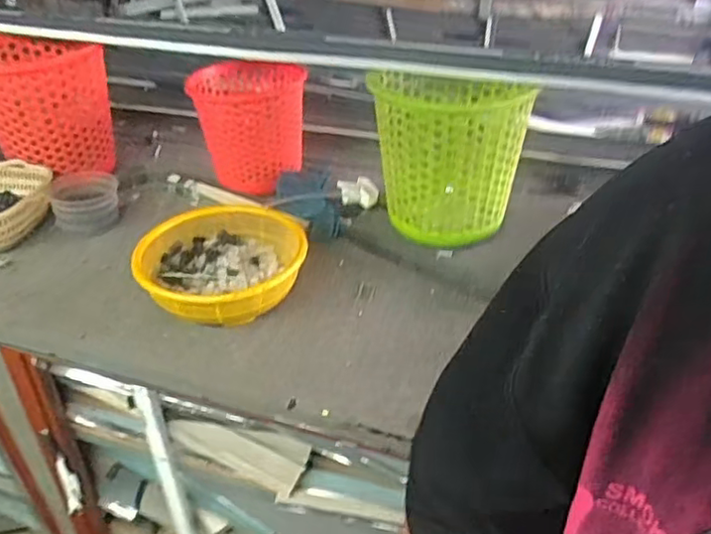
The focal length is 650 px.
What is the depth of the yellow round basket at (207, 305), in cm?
92.9
